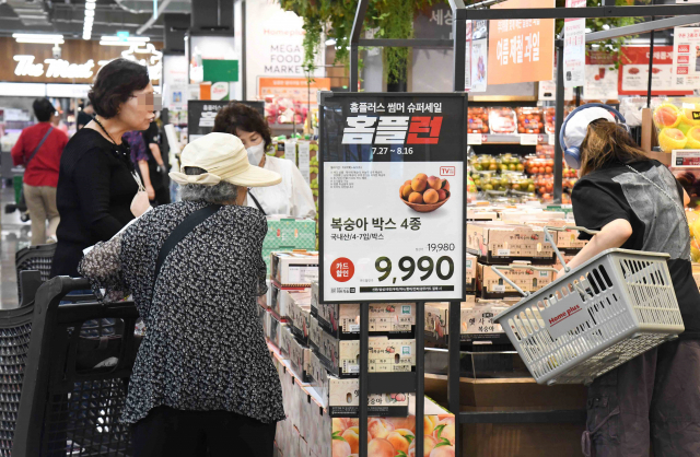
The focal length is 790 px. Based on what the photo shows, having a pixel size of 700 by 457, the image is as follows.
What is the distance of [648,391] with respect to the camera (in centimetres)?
283

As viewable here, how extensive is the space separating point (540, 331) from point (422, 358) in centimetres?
44

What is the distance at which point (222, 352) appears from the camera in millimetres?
2354

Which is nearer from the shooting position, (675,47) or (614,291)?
(614,291)

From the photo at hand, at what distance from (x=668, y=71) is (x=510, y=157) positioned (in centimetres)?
168

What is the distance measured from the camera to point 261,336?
249 cm

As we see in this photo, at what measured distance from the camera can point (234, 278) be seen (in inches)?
94.5

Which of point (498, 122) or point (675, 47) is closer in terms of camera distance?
point (675, 47)

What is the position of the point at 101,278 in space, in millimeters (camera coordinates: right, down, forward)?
(-779, 156, 2457)

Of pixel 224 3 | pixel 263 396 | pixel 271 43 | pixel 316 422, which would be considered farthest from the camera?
pixel 224 3

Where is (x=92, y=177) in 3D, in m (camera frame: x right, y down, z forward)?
(-1.06, -0.21, 3.22)

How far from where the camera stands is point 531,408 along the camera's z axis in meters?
3.14

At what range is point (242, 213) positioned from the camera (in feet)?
8.14

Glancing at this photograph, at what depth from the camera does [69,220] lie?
10.9ft

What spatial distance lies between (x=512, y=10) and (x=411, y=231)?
903 mm

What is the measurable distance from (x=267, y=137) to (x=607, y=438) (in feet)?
9.48

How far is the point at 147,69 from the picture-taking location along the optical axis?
3420 millimetres

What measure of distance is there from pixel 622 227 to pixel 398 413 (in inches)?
40.4

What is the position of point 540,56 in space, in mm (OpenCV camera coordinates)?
(1049, -947, 4316)

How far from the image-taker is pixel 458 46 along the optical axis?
2.82 metres

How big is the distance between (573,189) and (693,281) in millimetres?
549

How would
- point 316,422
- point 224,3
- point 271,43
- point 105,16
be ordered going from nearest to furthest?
point 316,422 < point 271,43 < point 224,3 < point 105,16

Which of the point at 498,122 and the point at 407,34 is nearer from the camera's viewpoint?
the point at 407,34
